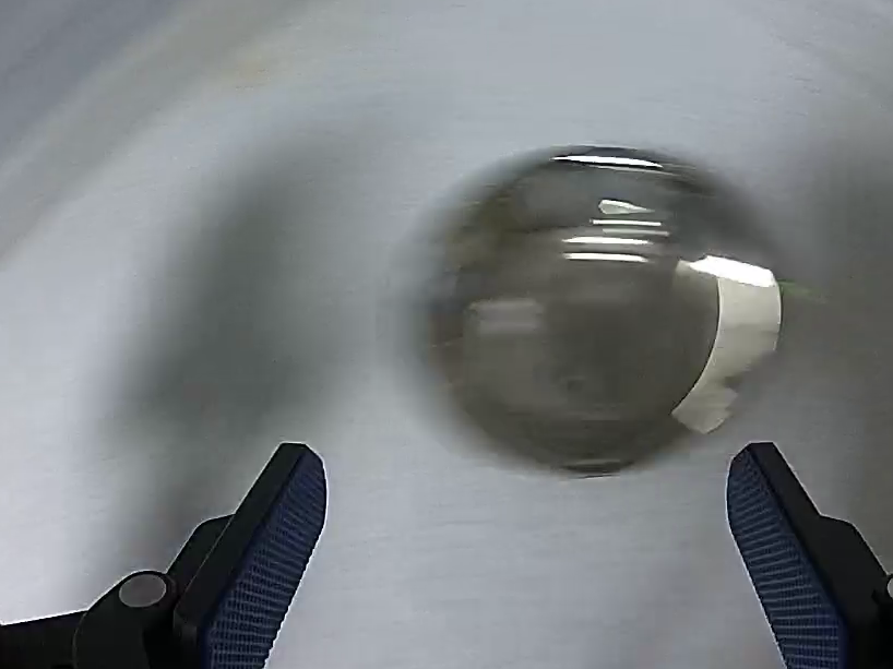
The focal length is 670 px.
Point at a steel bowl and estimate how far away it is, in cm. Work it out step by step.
Location: (593, 310)
Edges: (454, 409), (734, 213)
Size in pixels = √((734 - 454)² + (409 - 213)²) = 342 px
Real size ≈ 14.8 cm
Depth = focal length · real size / size in pixels = 670 · 14.8 / 342 = 29.0 cm
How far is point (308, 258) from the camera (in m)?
0.32
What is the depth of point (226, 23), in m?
0.41
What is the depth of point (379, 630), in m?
0.23
